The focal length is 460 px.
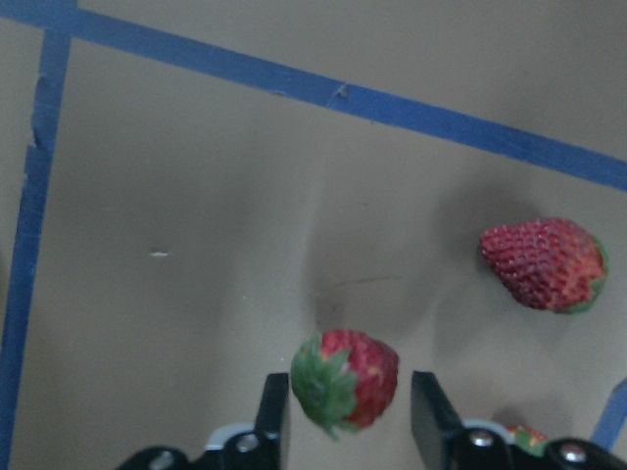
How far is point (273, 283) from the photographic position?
0.564 feet

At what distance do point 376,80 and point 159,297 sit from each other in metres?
0.113

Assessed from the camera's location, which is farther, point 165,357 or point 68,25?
point 165,357

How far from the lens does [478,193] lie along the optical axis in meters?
0.162

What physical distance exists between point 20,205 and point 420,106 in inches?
5.93

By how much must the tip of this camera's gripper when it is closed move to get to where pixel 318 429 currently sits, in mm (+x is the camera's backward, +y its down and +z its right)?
(-24, 20, -11)

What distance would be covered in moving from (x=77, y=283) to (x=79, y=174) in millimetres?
42

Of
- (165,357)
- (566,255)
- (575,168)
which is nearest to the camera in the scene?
(566,255)

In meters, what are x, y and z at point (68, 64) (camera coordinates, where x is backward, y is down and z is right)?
(-0.158, -0.060, -0.086)

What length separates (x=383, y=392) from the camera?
0.143 meters

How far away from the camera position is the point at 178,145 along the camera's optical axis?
0.162 m

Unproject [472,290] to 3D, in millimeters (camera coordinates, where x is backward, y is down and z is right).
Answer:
(-169, 20, 59)

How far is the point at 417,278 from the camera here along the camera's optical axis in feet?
0.555

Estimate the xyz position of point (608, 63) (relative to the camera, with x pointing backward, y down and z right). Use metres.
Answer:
(-0.151, -0.058, 0.098)

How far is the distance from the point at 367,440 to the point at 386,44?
15.0 centimetres

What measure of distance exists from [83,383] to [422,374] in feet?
0.442

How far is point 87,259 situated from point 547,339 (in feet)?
0.581

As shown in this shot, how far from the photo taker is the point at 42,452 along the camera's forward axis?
19.2 cm

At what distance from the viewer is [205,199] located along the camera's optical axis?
6.54 inches

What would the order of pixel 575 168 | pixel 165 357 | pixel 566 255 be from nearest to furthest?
pixel 566 255 < pixel 575 168 < pixel 165 357

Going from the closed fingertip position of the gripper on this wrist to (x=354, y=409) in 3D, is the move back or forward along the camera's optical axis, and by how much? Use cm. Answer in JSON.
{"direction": "back", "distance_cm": 2.0}

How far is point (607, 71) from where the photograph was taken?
15.2 cm

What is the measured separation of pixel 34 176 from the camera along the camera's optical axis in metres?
0.167

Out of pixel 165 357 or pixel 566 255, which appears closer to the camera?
pixel 566 255

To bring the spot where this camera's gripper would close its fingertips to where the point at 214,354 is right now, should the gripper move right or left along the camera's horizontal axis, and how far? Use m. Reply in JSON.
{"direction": "left", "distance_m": 0.052}

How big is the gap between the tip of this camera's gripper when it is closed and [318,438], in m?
0.036
